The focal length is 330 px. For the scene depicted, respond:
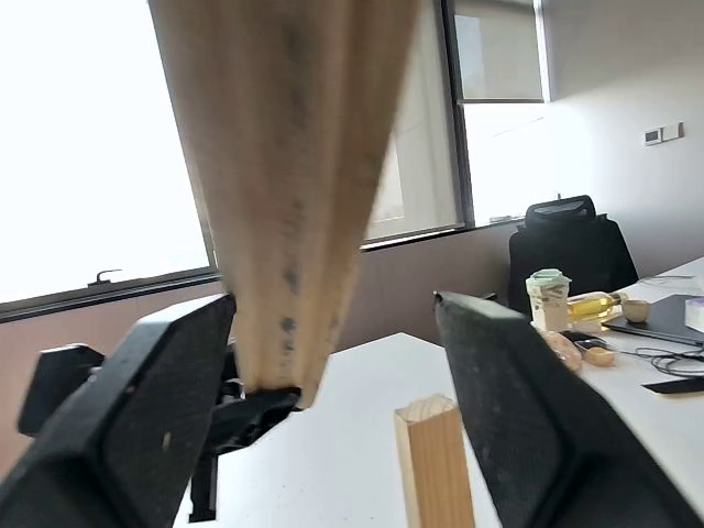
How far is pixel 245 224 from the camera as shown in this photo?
9.1 centimetres

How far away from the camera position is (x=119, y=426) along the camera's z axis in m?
0.052

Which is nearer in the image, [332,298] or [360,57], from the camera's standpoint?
[360,57]

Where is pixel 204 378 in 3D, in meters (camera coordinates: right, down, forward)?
(-0.033, 0.023, 0.080)

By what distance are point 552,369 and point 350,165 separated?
6.3cm

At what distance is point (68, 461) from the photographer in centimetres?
4.5

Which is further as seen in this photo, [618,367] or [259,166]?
[618,367]

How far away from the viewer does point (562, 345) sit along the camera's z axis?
25.48 inches

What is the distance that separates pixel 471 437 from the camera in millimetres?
84

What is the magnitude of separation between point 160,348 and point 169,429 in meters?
0.016

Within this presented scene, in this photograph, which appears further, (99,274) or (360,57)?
(99,274)

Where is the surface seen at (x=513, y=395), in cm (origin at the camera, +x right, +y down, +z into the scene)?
(3.3, 2.2, 6.5)

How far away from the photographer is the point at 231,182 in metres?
0.085

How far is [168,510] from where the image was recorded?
0.215ft

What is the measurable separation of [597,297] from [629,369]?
30.0cm

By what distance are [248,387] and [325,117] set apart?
122mm

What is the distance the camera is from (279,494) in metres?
0.437

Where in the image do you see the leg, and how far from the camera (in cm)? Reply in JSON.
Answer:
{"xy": [290, 164], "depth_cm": 8.2}
